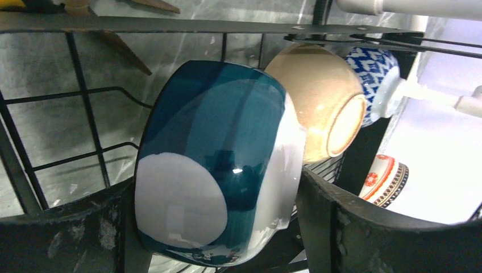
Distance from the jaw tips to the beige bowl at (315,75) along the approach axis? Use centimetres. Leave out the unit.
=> 8
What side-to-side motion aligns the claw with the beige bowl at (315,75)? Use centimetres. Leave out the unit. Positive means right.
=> 6
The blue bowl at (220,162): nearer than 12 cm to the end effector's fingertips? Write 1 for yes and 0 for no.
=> 1
